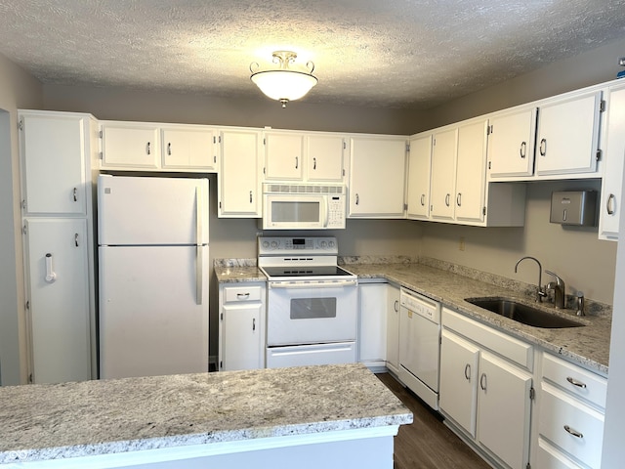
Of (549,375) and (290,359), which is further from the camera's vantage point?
(290,359)

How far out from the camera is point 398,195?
4051 millimetres

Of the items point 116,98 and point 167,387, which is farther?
point 116,98

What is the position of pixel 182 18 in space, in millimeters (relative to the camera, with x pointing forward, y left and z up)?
(2189, 662, 1099)

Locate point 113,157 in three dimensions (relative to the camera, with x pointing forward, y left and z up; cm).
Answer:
(347, 160, 62)

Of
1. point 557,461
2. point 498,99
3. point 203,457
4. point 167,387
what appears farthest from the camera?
point 498,99

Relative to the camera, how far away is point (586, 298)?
2.56 m

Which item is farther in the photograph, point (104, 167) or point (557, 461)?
point (104, 167)

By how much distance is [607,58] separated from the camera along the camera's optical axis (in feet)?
8.05

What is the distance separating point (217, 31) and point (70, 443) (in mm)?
2091

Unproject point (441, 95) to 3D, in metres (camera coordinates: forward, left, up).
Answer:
(3.75, -1.13, 1.21)

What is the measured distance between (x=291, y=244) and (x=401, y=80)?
173 centimetres

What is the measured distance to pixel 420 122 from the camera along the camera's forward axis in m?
4.40

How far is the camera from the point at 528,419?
2.18 meters

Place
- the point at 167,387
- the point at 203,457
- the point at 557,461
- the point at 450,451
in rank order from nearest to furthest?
the point at 203,457 → the point at 167,387 → the point at 557,461 → the point at 450,451

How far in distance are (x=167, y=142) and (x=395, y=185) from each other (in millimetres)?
2047

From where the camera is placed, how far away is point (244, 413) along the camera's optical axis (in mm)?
1158

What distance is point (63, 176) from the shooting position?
315 centimetres

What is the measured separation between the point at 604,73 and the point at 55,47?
10.8 ft

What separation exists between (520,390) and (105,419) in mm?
1981

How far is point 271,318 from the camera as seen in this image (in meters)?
3.52

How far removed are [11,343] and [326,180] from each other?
2.72 m

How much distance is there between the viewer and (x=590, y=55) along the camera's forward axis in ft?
8.41
